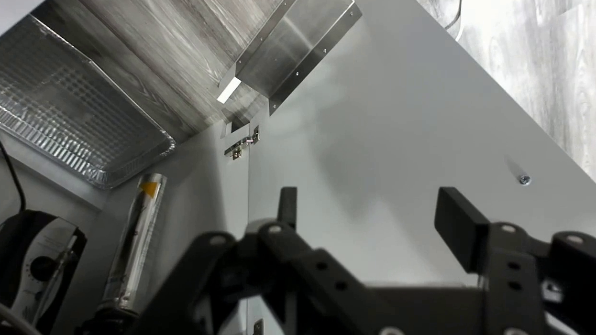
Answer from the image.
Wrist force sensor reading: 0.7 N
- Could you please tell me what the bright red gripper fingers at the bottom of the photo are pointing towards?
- The gripper fingers are actually black, not red, and they point towards a pale grey panel.
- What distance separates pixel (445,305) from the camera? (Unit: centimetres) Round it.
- roughly 9 cm
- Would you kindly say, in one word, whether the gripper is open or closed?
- Open
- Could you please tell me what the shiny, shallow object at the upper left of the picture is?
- A metallic tray
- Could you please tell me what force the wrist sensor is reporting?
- 0.7 N
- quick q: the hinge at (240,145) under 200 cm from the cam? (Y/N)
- Y
